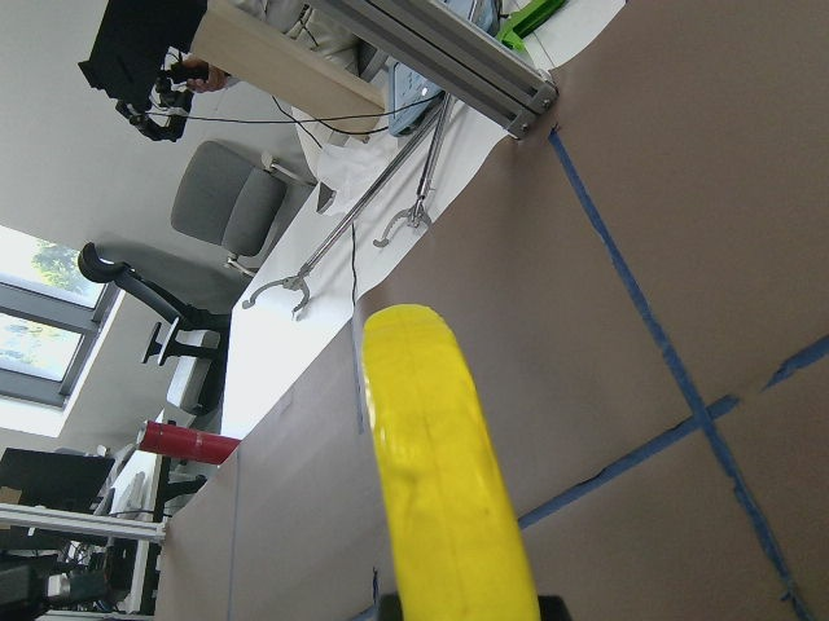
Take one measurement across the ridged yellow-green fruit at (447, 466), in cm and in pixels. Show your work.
Real size: about 2.4 cm
Edge pixels: (382, 480), (495, 457)
Apparent size = sqrt((495 - 382)^2 + (480 - 457)^2) = 115 px
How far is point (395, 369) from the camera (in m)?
0.134
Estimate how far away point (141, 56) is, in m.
1.124
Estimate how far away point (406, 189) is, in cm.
107.4
